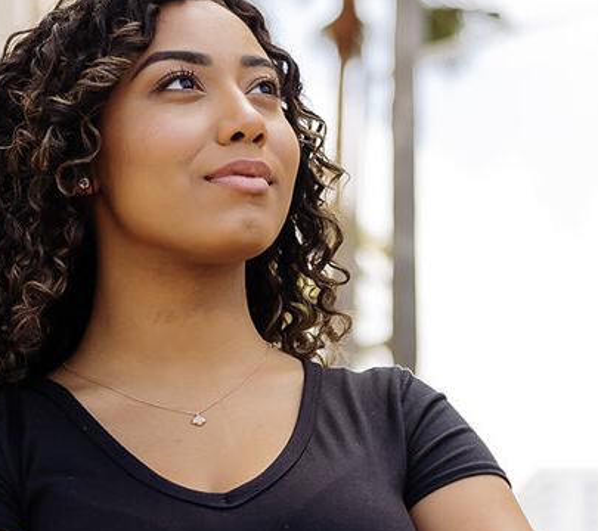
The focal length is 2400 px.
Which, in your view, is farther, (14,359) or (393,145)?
(393,145)

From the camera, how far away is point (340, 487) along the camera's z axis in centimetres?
287

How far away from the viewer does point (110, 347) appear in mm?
3083

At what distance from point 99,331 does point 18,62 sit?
37 cm

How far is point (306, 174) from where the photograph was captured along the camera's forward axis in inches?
134

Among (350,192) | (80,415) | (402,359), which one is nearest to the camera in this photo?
(80,415)

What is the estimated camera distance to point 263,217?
3000 mm

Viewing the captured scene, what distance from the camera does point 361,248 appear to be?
3130 cm

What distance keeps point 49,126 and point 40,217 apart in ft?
0.39

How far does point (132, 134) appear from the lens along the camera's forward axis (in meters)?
3.04

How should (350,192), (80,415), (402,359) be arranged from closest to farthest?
(80,415), (402,359), (350,192)

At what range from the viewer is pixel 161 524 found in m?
2.76

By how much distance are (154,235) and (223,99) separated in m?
0.19

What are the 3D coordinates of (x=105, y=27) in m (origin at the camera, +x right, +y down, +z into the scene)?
(-0.25, -0.31, 3.11)

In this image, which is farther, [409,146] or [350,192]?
[350,192]

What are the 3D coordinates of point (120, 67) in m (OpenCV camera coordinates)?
(-0.22, -0.25, 3.06)

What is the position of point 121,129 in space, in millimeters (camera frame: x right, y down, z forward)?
(-223, -172, 3054)

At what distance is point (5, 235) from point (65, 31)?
274 mm

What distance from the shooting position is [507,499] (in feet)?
9.87

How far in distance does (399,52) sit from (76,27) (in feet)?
43.9

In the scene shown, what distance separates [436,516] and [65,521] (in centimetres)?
48

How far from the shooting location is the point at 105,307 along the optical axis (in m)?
3.11
